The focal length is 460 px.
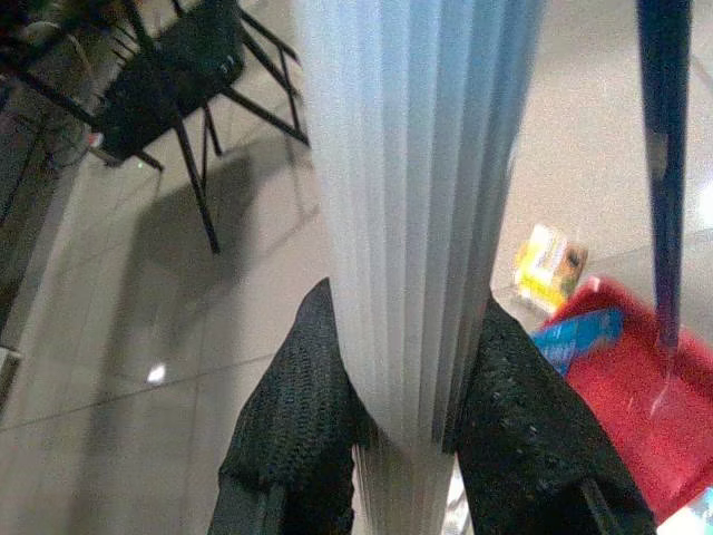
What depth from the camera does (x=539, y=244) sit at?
72.3 centimetres

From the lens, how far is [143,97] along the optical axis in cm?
90.8

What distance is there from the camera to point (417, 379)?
0.060 m

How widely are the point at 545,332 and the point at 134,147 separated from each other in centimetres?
80.5

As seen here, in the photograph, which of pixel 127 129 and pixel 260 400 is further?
pixel 127 129

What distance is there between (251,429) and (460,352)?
30 mm

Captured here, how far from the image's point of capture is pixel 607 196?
708 mm

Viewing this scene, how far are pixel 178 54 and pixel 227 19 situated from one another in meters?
0.122

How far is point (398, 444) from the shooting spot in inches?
2.75

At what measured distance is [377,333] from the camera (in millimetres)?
58

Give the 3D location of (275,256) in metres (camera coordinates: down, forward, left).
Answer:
(-0.022, 1.034, 0.194)

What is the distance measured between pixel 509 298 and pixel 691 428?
27.5 cm

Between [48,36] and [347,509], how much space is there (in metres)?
1.301

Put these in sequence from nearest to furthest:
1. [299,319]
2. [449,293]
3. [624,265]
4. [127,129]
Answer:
[449,293] < [299,319] < [624,265] < [127,129]

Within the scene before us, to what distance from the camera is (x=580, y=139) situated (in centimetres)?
77.5

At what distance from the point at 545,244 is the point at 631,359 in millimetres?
214

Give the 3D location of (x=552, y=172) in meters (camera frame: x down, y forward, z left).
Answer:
(-0.162, 0.776, -0.328)

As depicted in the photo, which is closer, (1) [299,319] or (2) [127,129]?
(1) [299,319]

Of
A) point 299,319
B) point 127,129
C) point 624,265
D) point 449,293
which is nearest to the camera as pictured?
point 449,293

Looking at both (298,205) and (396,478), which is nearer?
(396,478)

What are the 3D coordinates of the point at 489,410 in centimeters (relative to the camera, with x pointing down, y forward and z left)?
(2.0, 6.3, -1.8)

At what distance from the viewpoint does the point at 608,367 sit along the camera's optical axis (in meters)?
0.588

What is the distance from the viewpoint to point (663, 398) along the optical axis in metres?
0.549
